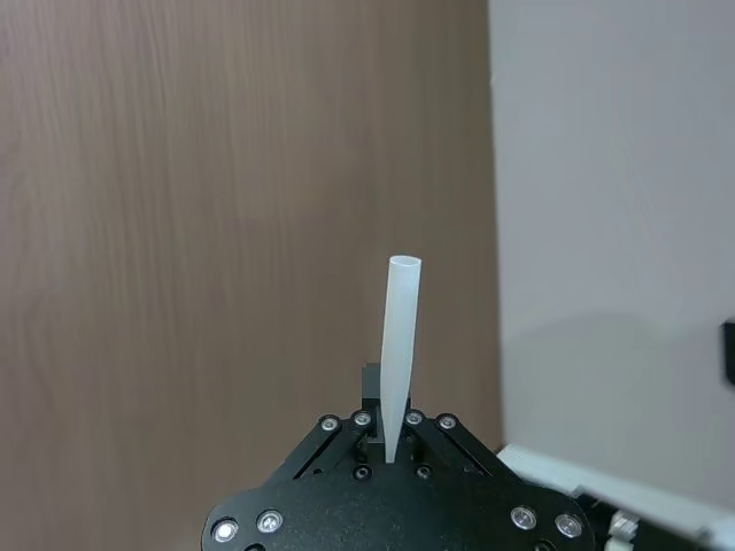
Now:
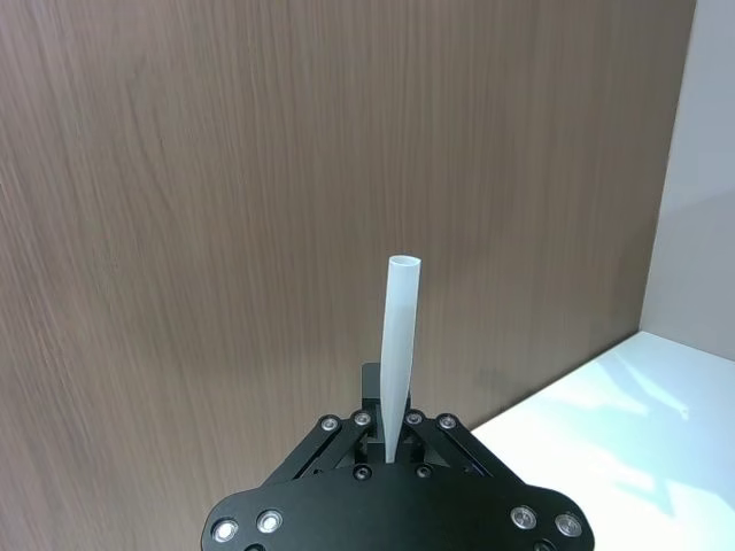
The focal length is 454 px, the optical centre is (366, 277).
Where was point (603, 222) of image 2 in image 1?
[456, 358]
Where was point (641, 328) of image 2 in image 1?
[507, 443]
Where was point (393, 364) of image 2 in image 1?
moved
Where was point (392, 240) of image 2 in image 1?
[270, 407]
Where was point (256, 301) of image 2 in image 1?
[143, 485]
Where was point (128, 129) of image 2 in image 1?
[25, 353]
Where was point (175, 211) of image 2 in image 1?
[65, 416]
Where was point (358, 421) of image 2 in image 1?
on the gripper
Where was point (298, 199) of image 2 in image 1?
[182, 386]
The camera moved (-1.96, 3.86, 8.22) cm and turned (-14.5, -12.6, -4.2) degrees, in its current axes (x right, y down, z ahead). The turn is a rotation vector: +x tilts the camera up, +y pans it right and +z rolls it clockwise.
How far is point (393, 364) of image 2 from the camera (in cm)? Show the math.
Same point in image 1: it moved, so can't triangulate
Estimated depth ≈ 15.0 cm
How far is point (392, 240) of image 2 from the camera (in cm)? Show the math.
Same point in image 1: (270, 407)
Lens distortion: small
Without the rotation = (270, 407) rotated by (14.5, 12.6, 4.2) degrees = (369, 284)
Parallax in y = 284 − 240 = 44 px
Pixels from centre = 284 − 277 = 7 px
Depth = (focal length × move down − pixels from centre × move ahead) / parallax = (454 × 3.86 − 7 × 8.22) / 44 = (1752.44 − 57.54) / 44 = 1694.9 / 44 = 38.5 cm
